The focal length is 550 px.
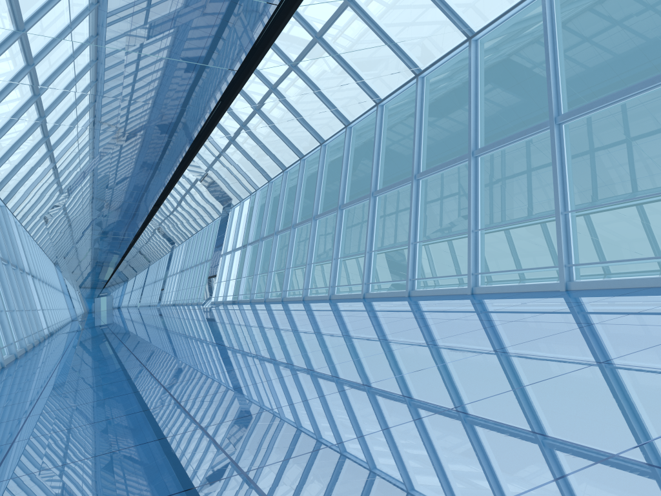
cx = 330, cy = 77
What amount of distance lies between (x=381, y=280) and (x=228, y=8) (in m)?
31.2

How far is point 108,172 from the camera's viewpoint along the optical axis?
13881 millimetres

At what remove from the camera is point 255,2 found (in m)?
6.08

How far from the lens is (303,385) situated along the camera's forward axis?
3.71 metres

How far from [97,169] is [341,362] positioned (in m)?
10.9

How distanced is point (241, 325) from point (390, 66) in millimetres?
5510

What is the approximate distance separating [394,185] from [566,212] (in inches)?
203

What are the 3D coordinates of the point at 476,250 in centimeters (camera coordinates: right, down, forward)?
(239, 282, 894)

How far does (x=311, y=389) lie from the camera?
140 inches

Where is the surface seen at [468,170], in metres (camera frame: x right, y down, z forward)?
(2.41, 1.62, 9.51)

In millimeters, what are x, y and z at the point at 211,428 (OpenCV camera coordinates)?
(-650, 1913, 2982)

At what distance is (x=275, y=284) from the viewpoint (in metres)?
33.3

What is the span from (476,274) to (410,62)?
161 inches

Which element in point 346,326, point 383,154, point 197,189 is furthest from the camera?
point 383,154

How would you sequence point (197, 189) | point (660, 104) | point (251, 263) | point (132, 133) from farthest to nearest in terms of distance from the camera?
1. point (660, 104)
2. point (251, 263)
3. point (197, 189)
4. point (132, 133)

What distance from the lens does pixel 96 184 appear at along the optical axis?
15.2 meters

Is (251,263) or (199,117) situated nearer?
(199,117)

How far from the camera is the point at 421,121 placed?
1188 cm

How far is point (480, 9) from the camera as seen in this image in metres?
8.89

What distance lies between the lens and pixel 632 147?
5225 cm

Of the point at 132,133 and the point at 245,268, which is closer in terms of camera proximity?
the point at 132,133

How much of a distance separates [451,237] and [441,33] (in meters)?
33.8

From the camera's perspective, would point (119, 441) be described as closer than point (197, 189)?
Yes
